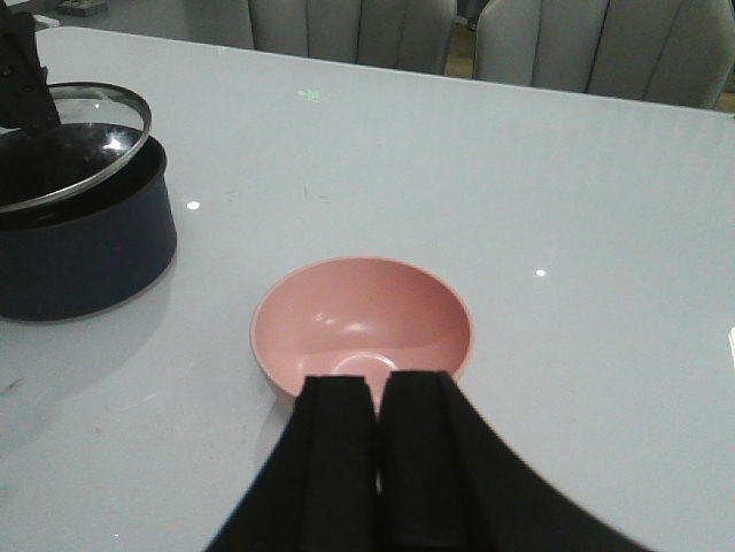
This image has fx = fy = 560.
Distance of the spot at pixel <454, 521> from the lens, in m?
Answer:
0.073 m from the camera.
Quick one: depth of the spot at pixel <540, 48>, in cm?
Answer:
It's roughly 118.5 cm from the lens.
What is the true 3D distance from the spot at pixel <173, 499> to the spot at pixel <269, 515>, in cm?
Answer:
That's roughly 27.5 cm.
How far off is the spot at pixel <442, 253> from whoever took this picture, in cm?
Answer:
50.1 cm.
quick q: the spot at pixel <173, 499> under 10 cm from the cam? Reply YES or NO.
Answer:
NO
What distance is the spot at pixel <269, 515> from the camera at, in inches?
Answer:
2.9 in.
